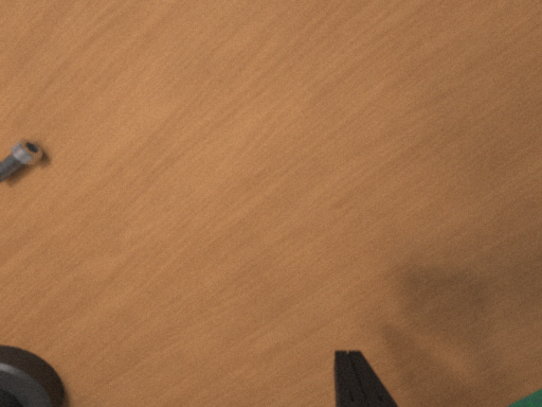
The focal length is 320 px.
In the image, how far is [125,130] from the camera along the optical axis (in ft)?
0.705

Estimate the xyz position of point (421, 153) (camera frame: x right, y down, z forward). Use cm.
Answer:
(10.4, -3.5, 22.2)

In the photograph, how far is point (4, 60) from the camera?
0.658 feet

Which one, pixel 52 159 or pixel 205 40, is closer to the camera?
pixel 205 40

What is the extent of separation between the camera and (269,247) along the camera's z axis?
0.799 feet

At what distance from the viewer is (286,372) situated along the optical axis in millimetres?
282

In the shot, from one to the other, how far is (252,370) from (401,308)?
13.8 centimetres

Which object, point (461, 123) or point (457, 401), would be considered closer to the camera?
point (461, 123)

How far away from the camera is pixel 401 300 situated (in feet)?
0.853

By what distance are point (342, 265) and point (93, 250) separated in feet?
0.624

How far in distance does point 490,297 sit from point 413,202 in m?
0.110

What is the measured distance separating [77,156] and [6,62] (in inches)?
2.67

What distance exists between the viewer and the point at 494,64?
0.205m

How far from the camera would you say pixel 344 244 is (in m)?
0.243

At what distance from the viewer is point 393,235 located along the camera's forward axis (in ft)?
0.793

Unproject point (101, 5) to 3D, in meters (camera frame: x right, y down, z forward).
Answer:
(-0.102, -0.118, 0.192)
